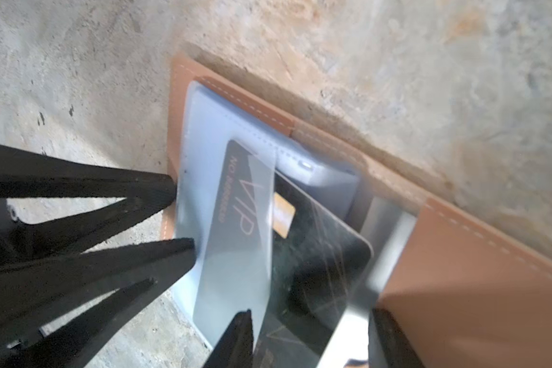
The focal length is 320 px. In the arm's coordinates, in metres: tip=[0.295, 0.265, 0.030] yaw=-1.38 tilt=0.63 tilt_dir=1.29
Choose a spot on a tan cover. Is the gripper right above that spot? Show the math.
Tan cover: at (522, 338)
Spot straight below the gripper: (335, 300)
Gap right in the image ≈ 0.051 m
Gap up in the image ≈ 0.007 m, after correcting for the viewing angle (in raw pixels, the point is below the landing spot)
Image right, in the arm's axes = (cos(yaw), sin(yaw)) = (cos(-1.38), sin(-1.38)) = (0.190, -0.982)
Image up, in the arm's axes = (-sin(yaw), cos(yaw)) = (0.982, 0.190)
Move = gap right * image right + gap up * image up = 0.051 * (0.190, -0.982) + 0.007 * (0.982, 0.190) = (0.017, -0.049) m
Goal = tip + move = (0.295, 0.265) + (0.017, -0.049) = (0.312, 0.216) m
Distance to move = sqrt(0.017^2 + (-0.049)^2) = 0.052 m
Lined up (within 0.02 m)? 0.052 >= 0.02, so no
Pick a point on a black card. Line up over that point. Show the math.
Black card: at (321, 258)
Spot straight below the gripper: (335, 300)
Gap right in the image ≈ -0.005 m
Gap up in the image ≈ 0.012 m
Image right, in the arm's axes = (cos(yaw), sin(yaw)) = (cos(-1.38), sin(-1.38)) = (0.190, -0.982)
Image up, in the arm's axes = (-sin(yaw), cos(yaw)) = (0.982, 0.190)
Move = gap right * image right + gap up * image up = -0.005 * (0.190, -0.982) + 0.012 * (0.982, 0.190) = (0.011, 0.007) m
Goal = tip + move = (0.295, 0.265) + (0.011, 0.007) = (0.306, 0.272) m
Distance to move = sqrt(0.011^2 + 0.007^2) = 0.013 m
Lined up already (within 0.02 m)? 0.013 < 0.02, so yes
